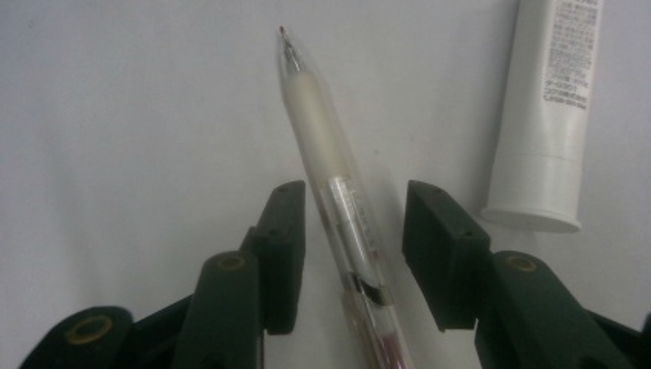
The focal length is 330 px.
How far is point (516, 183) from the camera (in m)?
0.10
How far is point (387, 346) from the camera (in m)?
0.10
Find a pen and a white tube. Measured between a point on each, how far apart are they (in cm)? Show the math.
Pen: at (373, 325), depth ≈ 10.4 cm
White tube: at (539, 157), depth ≈ 9.5 cm
Gap across the image ≈ 6.9 cm
Depth gap = 10.4 - 9.5 = 0.9 cm
Straight-line distance = sqrt(gap across the image^2 + depth gap^2) = sqrt(6.9^2 + 0.9^2) = 7.0 cm
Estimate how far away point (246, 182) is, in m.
0.12
